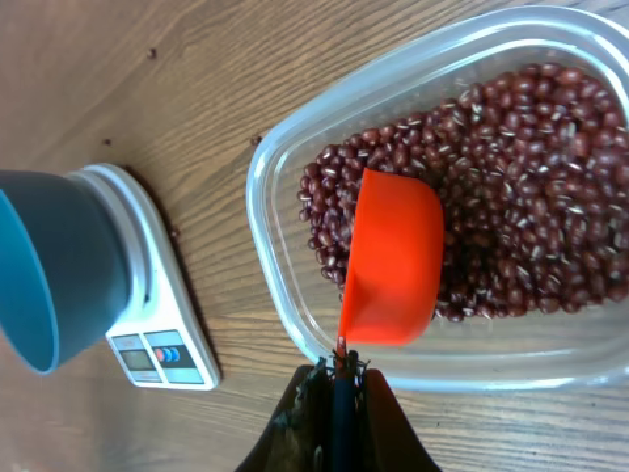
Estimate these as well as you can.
What's the depth to pixel [502, 28]? Answer in a sentence.
=> The distance from the camera to pixel [502, 28] is 11.4cm.
What is the distance between the orange scoop seen at [393, 256] and the beans seen at [553, 171], measured point to point? Answer in a sentence.
=> A string stretched from the orange scoop seen at [393, 256] to the beans seen at [553, 171] would measure 6.7cm.
Depth comparison between the beans seen at [553, 171] and pixel [127, 314]: which is farther? Answer in a sentence.
=> Checking the beans seen at [553, 171] against pixel [127, 314], the farther from the camera turns out to be pixel [127, 314].
Would you say the orange scoop seen at [393, 256] is behind pixel [1, 122], depth-wise, from the camera's view? Yes or no?
=> No.
